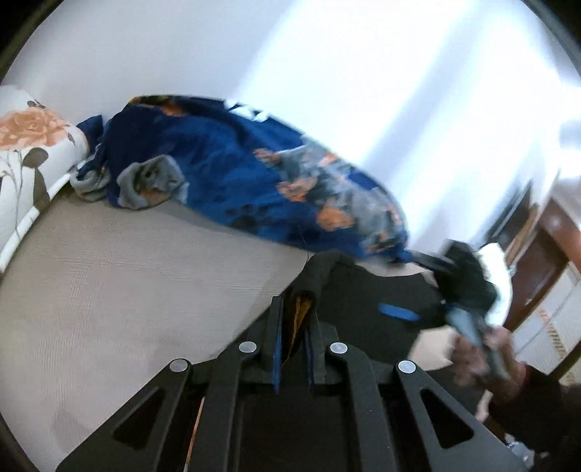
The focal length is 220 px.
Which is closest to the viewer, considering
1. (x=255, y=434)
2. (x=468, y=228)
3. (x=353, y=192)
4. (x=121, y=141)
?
(x=255, y=434)

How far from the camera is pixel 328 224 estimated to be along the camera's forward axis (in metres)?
0.369

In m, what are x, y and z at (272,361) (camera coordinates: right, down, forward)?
(-0.007, 0.042, 0.074)

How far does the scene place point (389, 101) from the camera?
387 millimetres

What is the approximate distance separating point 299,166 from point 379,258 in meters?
0.319

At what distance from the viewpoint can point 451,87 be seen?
377 millimetres

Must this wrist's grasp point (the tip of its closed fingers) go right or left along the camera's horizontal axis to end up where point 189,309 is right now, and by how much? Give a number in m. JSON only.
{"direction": "left", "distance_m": 0.107}

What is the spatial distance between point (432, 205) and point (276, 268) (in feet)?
2.166

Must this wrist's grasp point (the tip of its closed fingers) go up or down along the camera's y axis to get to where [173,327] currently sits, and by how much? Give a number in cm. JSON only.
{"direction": "down", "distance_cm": 4.4}

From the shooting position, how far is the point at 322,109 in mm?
370

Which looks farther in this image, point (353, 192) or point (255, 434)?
point (353, 192)

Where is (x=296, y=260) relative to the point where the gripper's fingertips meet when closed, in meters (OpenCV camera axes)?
(0.009, -0.009, 0.249)

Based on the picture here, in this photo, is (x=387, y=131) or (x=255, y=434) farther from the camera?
(x=387, y=131)

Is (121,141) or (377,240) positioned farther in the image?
(377,240)

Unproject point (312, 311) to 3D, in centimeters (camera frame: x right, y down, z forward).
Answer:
(1.0, 3.2, 10.4)

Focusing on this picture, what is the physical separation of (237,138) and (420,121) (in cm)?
47.4

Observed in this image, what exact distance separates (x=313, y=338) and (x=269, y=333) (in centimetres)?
1.9

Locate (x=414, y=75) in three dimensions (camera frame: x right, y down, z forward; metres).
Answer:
(0.285, -0.396, 0.346)

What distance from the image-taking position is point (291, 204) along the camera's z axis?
32.3 cm

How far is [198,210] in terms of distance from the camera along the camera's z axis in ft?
0.921

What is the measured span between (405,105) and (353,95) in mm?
151

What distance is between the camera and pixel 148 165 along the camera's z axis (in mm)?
216

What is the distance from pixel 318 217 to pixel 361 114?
256 mm

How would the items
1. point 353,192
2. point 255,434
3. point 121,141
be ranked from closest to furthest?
point 255,434 < point 121,141 < point 353,192

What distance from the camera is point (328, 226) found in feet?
1.220

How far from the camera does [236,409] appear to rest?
5.1cm

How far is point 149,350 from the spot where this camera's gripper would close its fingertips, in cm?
14.0
